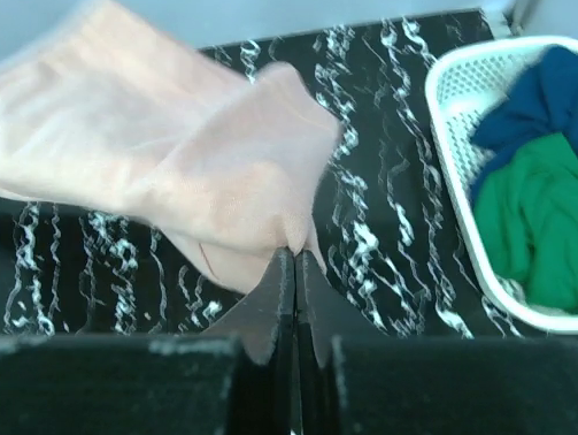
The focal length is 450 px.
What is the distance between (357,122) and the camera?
0.631 meters

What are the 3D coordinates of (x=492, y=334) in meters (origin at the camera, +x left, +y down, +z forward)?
(-0.227, 0.130, 0.497)

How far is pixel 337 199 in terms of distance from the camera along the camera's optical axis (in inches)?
23.27

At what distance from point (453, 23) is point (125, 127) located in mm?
642

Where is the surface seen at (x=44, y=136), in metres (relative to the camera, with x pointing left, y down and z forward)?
(0.108, -0.036, 0.199)

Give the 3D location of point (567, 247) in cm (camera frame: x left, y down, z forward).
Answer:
(-28.5, 3.1, 45.2)

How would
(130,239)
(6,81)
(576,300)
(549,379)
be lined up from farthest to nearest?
(130,239) > (576,300) > (6,81) > (549,379)

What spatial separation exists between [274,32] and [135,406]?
0.742 metres

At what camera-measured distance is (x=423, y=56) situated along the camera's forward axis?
2.176 ft

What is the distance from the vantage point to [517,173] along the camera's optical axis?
49.3 cm

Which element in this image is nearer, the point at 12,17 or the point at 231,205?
the point at 231,205

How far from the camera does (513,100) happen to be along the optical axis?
53.2 centimetres

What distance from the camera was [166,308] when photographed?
0.559 meters

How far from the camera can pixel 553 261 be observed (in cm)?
45.6

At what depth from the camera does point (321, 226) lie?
57.9 cm

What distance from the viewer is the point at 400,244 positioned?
561mm

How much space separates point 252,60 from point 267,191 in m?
0.576

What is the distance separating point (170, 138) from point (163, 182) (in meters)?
0.025

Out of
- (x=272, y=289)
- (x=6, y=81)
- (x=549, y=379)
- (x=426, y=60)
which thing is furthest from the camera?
(x=426, y=60)

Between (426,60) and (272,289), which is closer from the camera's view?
(272,289)

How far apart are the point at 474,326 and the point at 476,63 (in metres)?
0.330

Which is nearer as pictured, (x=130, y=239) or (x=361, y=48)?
(x=130, y=239)

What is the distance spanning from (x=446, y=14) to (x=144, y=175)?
668 millimetres
